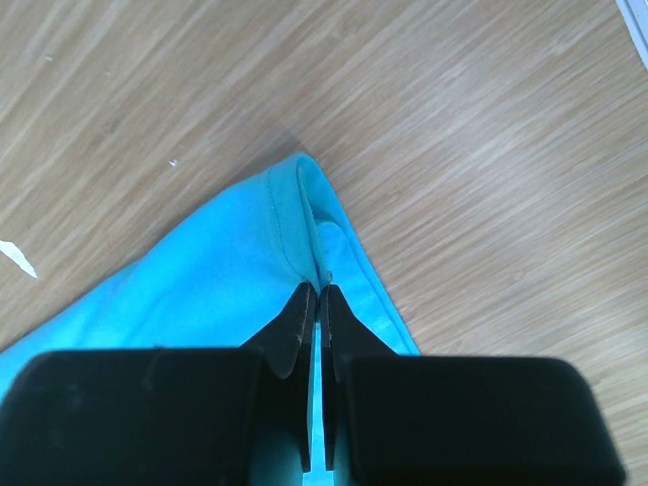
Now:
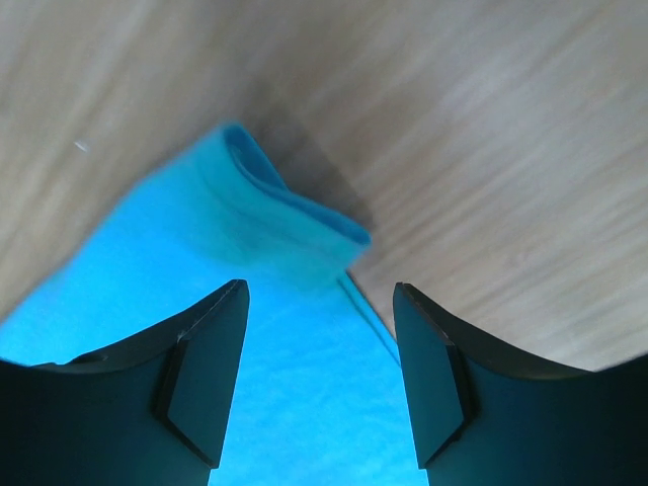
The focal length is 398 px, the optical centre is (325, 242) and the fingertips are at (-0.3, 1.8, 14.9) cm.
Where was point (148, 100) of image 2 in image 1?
[237, 130]
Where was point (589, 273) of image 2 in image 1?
[568, 292]
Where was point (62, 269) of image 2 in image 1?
[132, 264]
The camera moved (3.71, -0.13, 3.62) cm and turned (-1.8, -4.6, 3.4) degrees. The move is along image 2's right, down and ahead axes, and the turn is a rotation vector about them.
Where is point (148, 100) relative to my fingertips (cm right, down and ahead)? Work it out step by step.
In image 1: (237, 130)
Lens distortion: small
Without the rotation = (237, 130) rotated by (1.8, 4.6, -3.4) degrees = (263, 123)
Disparity in x = 263 − 148 = 115 px
Pixels from centre = 263 − 325 = -62 px
Depth = (focal length × move right − pixels from centre × move ahead) / disparity = (398 × 3.71 − (-62) × 3.62) / 115 = (1476.58 − (-224.44)) / 115 = 1701.02 / 115 = 14.8 cm
Right of the camera = (x − centre x) × depth / focal length = (148 − 325) × 14.8 / 398 = -6.6 cm
Down from the camera = (y − centre y) × depth / focal length = (100 − 242) × 14.8 / 398 = -5.3 cm
From the fingertips = (right, down, depth) − fingertips = (-6.6, -5.3, 14.8) − (-0.3, 1.8, 14.9) = (-6.3, -7.1, -0.1) cm
Between the fingers? no
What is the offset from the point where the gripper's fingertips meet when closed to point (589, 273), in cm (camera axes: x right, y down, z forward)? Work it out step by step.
In image 1: (568, 292)
Lens distortion: small
Without the rotation = (568, 292) rotated by (1.8, 4.6, -3.4) degrees = (616, 266)
Disparity in x = 616 − 589 = 27 px
Pixels from centre = 616 − 325 = 291 px
Depth = (focal length × move right − pixels from centre × move ahead) / disparity = (398 × 3.71 − 291 × 3.62) / 27 = (1476.58 − 1053.42) / 27 = 423.16 / 27 = 15.7 cm
Right of the camera ≈ 10.6 cm
Down from the camera ≈ 1.3 cm
From the fingertips = (right, down, depth) − fingertips = (10.6, 1.3, 15.7) − (-0.3, 1.8, 14.9) = (10.9, -0.5, 0.8) cm
Between the fingers? no
